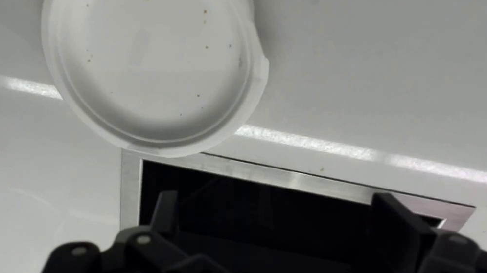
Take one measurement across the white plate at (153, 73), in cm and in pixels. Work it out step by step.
Physical span ≈ 15.6 cm
Edge pixels: (51, 74), (268, 74)
Span in pixels = 268 - 51 = 217 px
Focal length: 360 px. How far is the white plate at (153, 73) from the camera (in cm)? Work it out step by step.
Depth = focal length × physical span / span in pixels = 360 × 15.6 / 217 = 25.9 cm
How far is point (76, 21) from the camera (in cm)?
24.2
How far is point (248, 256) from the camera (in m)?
0.35
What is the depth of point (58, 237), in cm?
37.4
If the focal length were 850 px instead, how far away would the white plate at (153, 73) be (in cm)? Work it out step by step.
Depth = focal length × physical span / span in pixels = 850 × 15.6 / 217 = 61.1 cm
